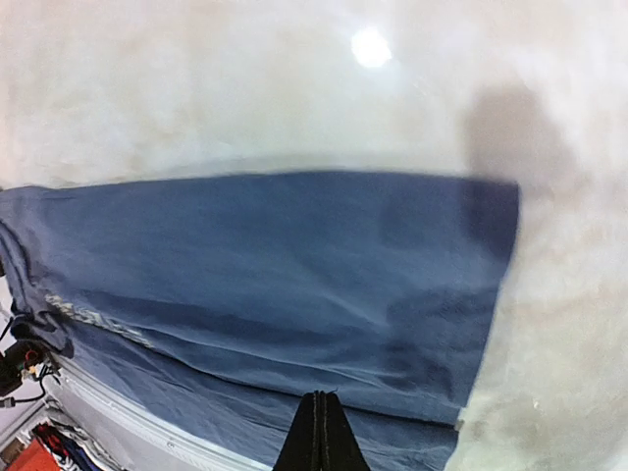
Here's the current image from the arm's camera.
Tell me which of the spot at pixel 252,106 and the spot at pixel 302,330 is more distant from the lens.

spot at pixel 302,330

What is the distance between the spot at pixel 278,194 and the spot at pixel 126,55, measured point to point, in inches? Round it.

5

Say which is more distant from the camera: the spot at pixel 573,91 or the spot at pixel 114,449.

spot at pixel 114,449

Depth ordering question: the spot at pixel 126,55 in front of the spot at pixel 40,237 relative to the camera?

yes

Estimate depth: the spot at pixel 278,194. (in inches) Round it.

6

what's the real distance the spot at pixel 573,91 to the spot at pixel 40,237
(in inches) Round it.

17

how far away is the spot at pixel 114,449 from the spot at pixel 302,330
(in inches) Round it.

31

